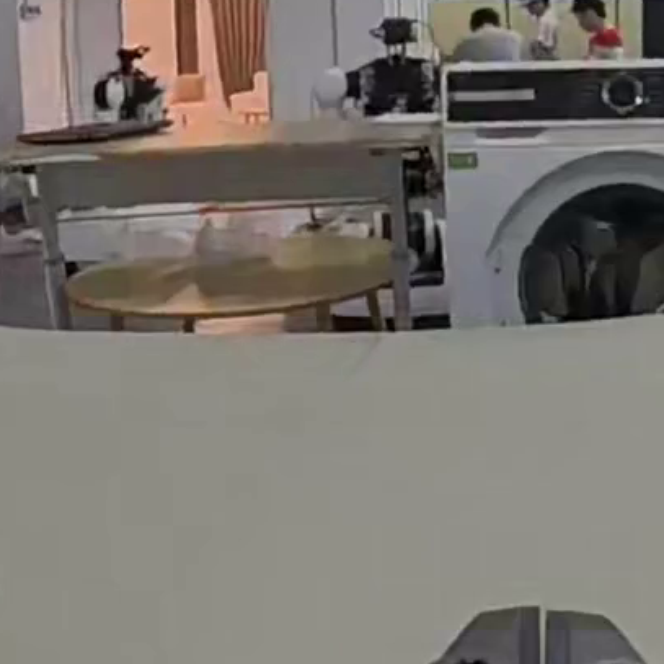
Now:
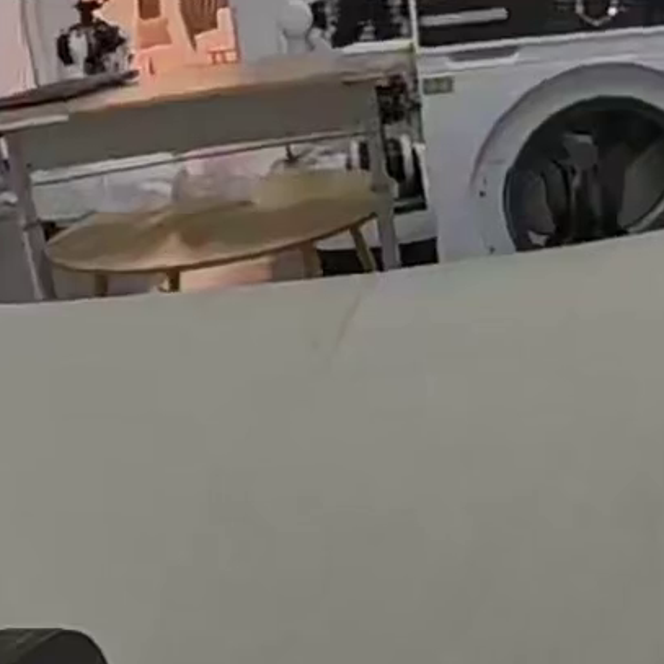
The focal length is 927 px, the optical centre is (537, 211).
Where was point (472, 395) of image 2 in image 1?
[467, 452]
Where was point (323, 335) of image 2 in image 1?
[333, 381]
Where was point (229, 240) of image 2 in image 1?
[245, 295]
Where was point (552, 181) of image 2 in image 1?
[567, 264]
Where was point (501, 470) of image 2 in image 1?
[488, 522]
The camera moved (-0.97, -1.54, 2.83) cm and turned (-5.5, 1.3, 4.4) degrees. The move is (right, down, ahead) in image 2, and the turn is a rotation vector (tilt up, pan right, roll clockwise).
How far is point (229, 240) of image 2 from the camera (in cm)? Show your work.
Match in image 1: (245, 295)
Lens distortion: too large to triangulate
Depth ≈ 174.4 cm
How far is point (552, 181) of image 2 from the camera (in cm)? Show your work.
Match in image 1: (567, 264)
Lens distortion: small
Without the rotation = (567, 264) rotated by (5.5, -1.3, -4.4) degrees = (547, 173)
Shift in y = 173 - 181 = -8 px, too small to triangulate
Depth ≈ 159.6 cm
